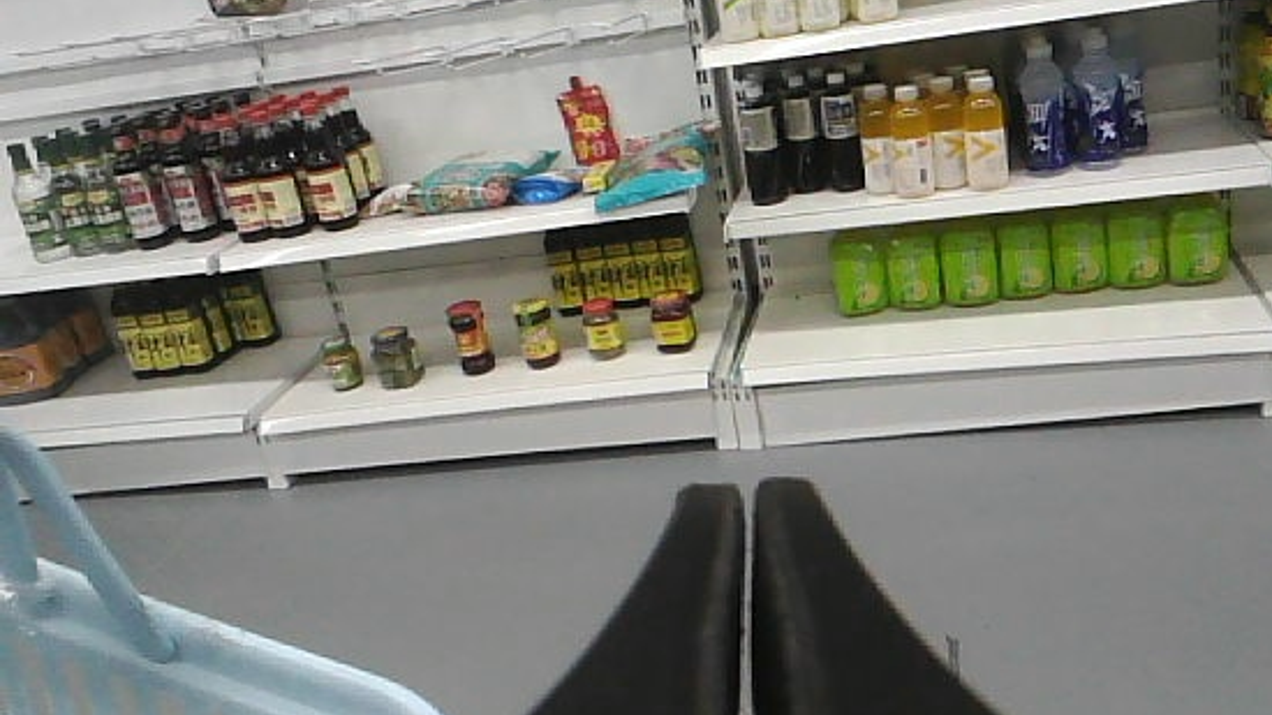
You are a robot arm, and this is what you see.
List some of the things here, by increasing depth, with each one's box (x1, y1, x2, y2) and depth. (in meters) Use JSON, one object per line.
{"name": "orange juice bottle", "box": [888, 86, 934, 197], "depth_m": 1.879}
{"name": "white store shelf", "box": [217, 190, 698, 273], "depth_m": 2.067}
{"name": "small glass jar", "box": [650, 292, 696, 354], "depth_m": 2.098}
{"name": "small glass jar", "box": [583, 298, 627, 361], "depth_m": 2.129}
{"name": "small glass jar", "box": [513, 298, 562, 370], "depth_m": 2.152}
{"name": "small glass jar", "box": [446, 301, 495, 375], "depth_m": 2.162}
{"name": "small glass jar", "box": [372, 326, 426, 389], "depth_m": 2.199}
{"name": "small glass jar", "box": [319, 336, 363, 391], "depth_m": 2.234}
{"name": "red snack bag", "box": [557, 76, 620, 167], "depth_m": 2.241}

